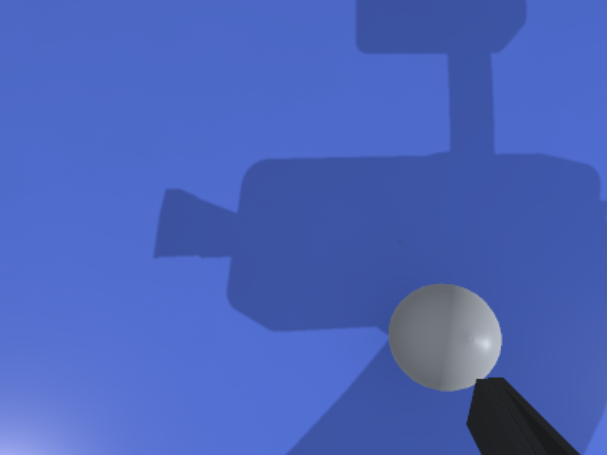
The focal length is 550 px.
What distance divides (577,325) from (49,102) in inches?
10.13

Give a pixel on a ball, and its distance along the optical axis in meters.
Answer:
(445,338), 0.209 meters

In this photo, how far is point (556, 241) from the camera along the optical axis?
0.27 metres

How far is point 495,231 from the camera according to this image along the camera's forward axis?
10.50 inches

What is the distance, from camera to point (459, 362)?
209 mm

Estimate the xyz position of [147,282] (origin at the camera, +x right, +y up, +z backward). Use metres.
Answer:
(-0.066, -0.023, -0.226)

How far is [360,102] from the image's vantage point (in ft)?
0.86

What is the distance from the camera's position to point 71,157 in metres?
0.23

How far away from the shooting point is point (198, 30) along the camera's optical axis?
24.8 centimetres

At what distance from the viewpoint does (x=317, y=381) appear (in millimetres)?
237

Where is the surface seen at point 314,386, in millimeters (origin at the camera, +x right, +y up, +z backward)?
(5, -68, -236)

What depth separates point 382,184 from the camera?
257 millimetres

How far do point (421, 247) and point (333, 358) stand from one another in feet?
0.21
